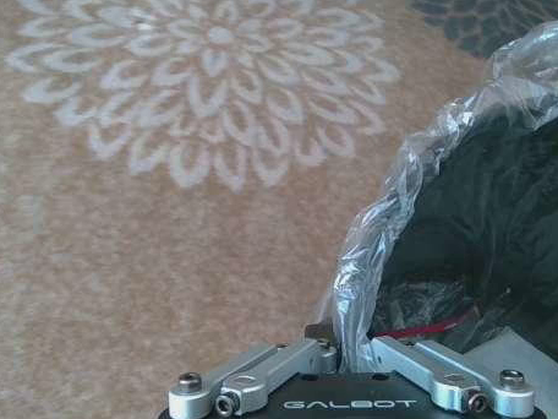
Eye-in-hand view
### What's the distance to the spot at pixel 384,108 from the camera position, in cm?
58.2

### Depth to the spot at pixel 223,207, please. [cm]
47.8

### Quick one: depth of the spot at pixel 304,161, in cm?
52.2

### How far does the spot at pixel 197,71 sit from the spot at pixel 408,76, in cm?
26.6

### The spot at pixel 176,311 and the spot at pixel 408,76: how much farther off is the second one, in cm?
19.9

